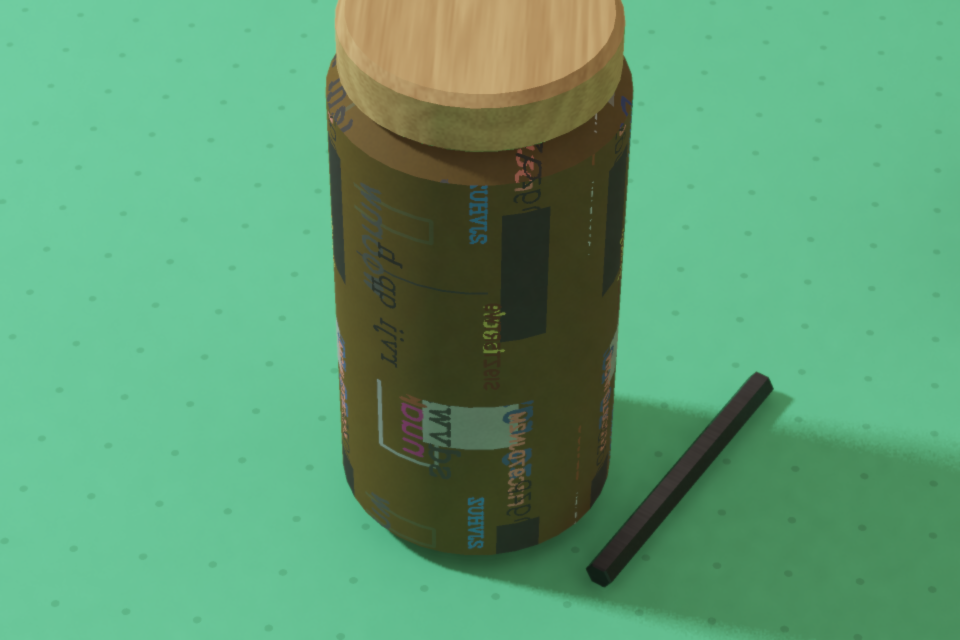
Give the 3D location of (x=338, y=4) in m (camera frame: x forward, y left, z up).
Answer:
(0.518, 0.029, 0.065)

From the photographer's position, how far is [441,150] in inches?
19.94

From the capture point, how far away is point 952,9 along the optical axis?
2.453 feet

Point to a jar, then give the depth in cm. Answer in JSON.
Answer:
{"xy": [478, 261], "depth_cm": 52.0}

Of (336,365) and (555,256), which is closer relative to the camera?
(555,256)

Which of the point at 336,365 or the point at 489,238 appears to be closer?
the point at 489,238

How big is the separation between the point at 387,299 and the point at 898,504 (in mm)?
148

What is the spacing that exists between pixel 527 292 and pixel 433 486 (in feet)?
0.212

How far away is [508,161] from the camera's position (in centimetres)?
50.6

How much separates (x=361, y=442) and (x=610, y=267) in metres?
0.077

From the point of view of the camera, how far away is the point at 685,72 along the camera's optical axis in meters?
0.725

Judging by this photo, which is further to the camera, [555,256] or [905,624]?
[905,624]

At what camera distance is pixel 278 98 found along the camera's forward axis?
2.347 feet

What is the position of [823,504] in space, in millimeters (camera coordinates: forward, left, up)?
(606, -83, -45)

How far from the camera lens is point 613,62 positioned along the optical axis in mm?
509

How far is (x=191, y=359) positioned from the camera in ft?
2.099

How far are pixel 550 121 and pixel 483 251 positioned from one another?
3.3 cm

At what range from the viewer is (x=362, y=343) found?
0.554m
